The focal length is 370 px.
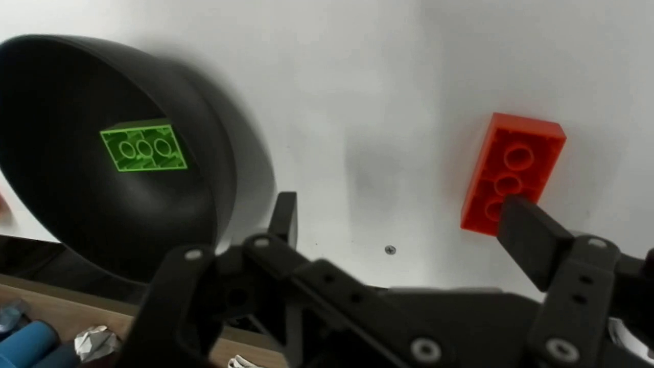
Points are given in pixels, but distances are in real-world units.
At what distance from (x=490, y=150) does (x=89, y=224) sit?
0.282 m

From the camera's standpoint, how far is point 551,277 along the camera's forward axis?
127 mm

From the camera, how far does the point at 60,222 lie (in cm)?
27.2

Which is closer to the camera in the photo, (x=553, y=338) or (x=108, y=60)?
(x=553, y=338)

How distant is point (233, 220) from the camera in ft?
0.997

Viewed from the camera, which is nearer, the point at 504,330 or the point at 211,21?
the point at 504,330

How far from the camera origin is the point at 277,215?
134mm

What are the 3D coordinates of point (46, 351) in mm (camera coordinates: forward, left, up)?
(764, 573, -338)

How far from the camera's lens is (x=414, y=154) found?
226 millimetres

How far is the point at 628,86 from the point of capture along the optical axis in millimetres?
175

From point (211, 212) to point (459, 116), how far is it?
19.1 cm

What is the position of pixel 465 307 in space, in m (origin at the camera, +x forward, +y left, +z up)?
(0.090, -0.033, -0.029)

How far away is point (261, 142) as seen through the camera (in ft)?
0.851

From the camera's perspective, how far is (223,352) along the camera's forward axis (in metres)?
0.605

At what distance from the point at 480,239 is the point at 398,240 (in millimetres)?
53

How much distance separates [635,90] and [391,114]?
4.54 inches

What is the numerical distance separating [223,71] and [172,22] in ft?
0.143

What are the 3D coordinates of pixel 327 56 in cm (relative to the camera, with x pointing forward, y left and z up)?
(21.6, 0.1, 7.4)

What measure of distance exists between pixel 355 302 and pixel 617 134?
7.06 inches

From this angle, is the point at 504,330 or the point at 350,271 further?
the point at 350,271

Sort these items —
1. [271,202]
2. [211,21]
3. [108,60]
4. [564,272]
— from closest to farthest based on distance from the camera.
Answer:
[564,272] → [108,60] → [211,21] → [271,202]

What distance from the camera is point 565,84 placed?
18.3cm

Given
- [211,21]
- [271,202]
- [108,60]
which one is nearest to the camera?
[108,60]
